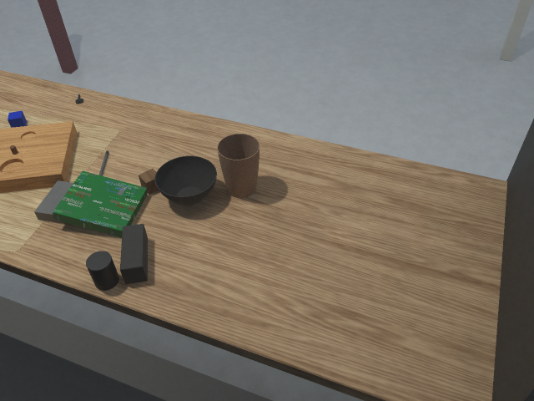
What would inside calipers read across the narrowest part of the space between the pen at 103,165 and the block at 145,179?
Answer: 10 cm
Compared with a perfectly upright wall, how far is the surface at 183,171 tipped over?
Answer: 33 deg
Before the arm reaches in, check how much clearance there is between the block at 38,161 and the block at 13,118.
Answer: 4 cm
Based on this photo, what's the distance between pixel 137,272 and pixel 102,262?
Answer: 6 cm
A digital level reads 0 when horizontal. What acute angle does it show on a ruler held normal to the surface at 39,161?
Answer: 90 deg
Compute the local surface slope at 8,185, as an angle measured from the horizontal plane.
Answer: 90 deg
